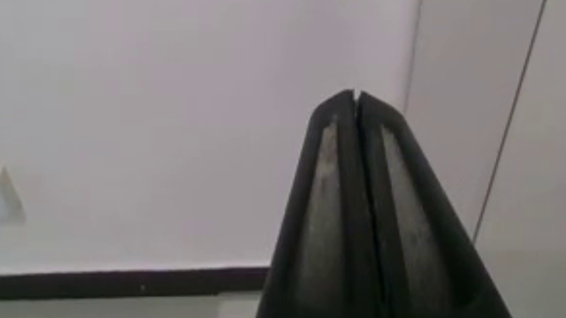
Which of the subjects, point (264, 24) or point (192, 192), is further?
point (192, 192)

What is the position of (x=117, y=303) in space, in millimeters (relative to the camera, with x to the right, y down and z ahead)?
(-301, 262, 1169)

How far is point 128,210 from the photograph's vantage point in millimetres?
1014

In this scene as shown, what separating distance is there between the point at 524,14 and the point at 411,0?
331mm

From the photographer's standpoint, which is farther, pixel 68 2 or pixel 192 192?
pixel 192 192

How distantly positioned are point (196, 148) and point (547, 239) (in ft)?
1.663

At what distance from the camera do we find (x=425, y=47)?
2.408 ft

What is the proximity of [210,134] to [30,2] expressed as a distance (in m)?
0.289

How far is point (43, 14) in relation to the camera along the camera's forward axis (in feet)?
2.482

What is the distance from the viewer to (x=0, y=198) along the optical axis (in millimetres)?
946

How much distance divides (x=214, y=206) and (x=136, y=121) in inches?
8.15

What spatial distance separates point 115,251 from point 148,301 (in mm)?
139

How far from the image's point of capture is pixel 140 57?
0.803m

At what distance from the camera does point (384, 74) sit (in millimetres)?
833

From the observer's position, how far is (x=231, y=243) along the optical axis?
1085 millimetres

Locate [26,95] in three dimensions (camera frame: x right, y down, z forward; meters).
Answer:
(-0.339, -0.084, 0.843)

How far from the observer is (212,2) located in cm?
74.8

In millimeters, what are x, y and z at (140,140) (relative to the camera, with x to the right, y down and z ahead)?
(-202, -27, 905)

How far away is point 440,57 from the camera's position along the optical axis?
2.188 ft

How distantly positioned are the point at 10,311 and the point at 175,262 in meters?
0.321
